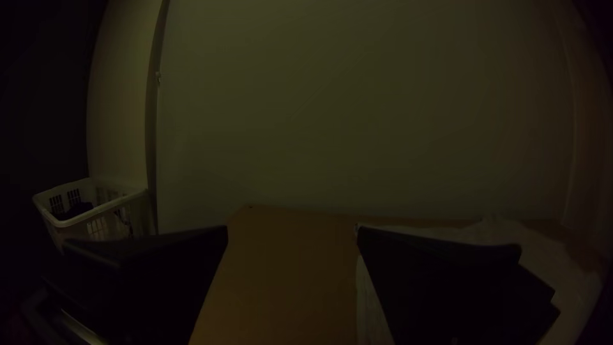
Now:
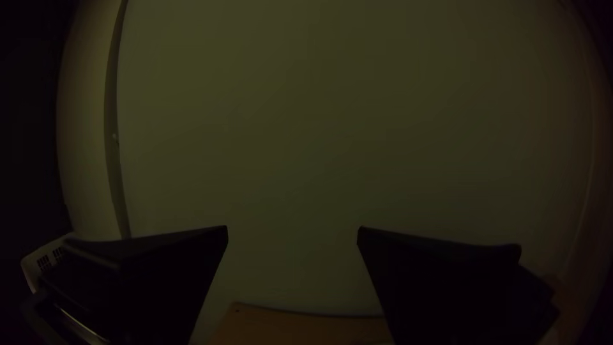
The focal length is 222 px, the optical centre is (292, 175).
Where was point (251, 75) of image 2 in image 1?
[278, 14]
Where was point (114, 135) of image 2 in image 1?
[157, 63]
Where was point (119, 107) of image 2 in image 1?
[165, 41]
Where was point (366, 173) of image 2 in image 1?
[360, 75]
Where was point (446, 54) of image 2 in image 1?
[415, 6]
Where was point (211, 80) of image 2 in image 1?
[249, 18]
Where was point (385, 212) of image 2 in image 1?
[377, 105]
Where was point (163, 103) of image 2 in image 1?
[209, 33]
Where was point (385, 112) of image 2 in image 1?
[370, 37]
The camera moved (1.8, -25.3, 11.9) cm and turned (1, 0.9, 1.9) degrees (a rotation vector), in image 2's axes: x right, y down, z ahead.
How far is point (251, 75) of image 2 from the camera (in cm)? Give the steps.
Match in image 1: (278, 14)
Lens distortion: too large to triangulate
Depth by eye ~ 39.7 cm
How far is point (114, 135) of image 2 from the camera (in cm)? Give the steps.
Match in image 1: (157, 63)
Lens distortion: too large to triangulate
Depth by eye ~ 47.8 cm
